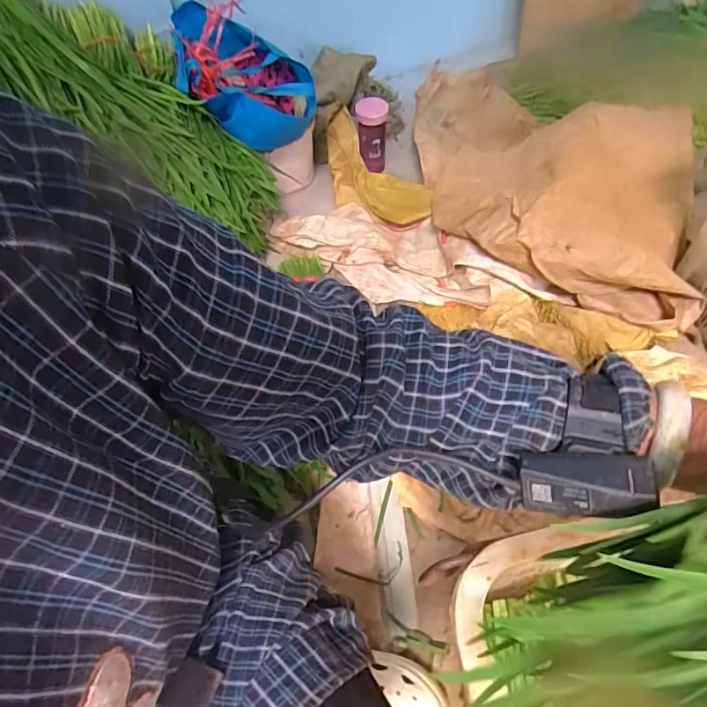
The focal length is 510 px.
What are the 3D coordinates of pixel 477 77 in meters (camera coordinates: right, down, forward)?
(0.294, -0.653, 1.202)

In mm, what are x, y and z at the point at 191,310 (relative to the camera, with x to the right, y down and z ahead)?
(-70, -19, 220)

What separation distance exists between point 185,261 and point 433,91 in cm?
112.7

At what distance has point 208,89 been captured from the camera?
94.2cm

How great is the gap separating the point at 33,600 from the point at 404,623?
2.084 feet

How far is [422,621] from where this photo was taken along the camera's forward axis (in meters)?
0.739

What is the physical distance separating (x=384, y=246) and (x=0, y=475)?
0.903 metres

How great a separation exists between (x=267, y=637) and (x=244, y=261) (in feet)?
0.938

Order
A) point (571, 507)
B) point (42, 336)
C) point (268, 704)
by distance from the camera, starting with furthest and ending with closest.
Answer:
point (268, 704)
point (571, 507)
point (42, 336)

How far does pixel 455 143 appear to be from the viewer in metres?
1.100

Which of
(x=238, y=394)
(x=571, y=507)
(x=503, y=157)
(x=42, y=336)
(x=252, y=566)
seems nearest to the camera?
(x=42, y=336)

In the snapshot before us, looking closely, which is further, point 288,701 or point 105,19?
point 105,19

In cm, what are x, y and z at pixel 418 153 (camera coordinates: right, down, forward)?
(14.4, -44.2, 112.2)

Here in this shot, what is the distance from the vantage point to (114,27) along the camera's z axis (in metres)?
0.956

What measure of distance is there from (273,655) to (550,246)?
72.7 cm

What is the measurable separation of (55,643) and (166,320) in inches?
5.27

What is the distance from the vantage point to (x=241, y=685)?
35.9 cm

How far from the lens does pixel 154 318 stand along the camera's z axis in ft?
0.680

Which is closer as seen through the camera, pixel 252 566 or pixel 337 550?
pixel 252 566

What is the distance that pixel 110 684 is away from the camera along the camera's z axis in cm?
22.3

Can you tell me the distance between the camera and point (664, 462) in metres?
0.293

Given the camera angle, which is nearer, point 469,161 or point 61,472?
point 61,472

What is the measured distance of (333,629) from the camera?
41.6 cm
